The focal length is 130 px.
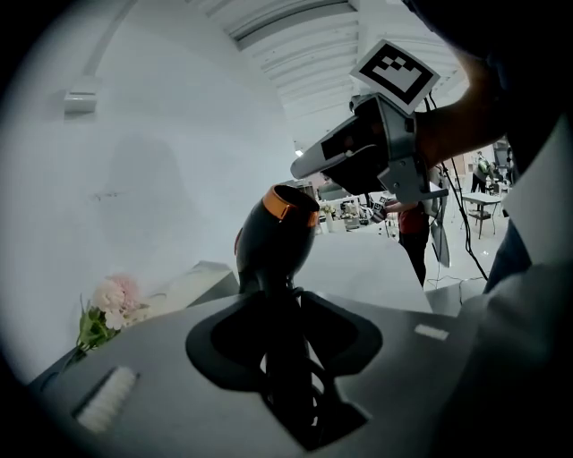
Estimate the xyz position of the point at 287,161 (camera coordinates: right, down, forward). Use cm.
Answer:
(2.6, -69.6, 133.8)

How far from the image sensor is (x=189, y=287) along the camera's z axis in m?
0.23

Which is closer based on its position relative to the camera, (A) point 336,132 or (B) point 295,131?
(A) point 336,132

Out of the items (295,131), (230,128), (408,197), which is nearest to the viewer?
(408,197)

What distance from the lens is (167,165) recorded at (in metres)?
0.29

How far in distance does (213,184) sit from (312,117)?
330.0 cm

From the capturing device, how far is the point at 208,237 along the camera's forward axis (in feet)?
1.35

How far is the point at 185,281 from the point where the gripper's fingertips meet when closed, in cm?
29.5

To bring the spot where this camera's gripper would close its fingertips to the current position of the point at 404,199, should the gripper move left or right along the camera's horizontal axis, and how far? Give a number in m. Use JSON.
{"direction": "right", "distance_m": 0.133}

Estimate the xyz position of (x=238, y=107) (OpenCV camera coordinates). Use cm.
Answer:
(-27.6, -70.9, 61.9)

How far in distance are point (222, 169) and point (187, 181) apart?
0.586 feet

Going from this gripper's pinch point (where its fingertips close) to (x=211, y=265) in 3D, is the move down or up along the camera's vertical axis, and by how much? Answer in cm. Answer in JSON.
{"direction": "down", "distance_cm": 4.8}

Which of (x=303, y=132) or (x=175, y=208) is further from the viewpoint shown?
(x=303, y=132)

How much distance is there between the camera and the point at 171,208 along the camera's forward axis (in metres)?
0.30

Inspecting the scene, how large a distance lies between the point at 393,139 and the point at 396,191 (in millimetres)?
60

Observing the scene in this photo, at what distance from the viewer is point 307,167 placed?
0.531 feet

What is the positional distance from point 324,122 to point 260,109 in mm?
2846

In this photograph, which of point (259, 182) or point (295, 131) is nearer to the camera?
point (259, 182)

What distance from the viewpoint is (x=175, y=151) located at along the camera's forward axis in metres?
0.31

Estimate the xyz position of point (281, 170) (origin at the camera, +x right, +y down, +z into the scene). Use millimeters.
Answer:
(-33, -504, 1137)

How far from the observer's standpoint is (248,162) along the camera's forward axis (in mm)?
675

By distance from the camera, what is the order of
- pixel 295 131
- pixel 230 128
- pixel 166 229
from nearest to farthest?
1. pixel 166 229
2. pixel 230 128
3. pixel 295 131

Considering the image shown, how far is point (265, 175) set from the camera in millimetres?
837

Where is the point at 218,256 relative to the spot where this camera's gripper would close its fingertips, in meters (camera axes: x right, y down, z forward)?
(-0.243, 0.048, 0.327)

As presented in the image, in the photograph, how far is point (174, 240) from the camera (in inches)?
11.96

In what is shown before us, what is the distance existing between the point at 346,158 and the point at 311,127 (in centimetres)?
395.6

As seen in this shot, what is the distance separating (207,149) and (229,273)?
458 millimetres
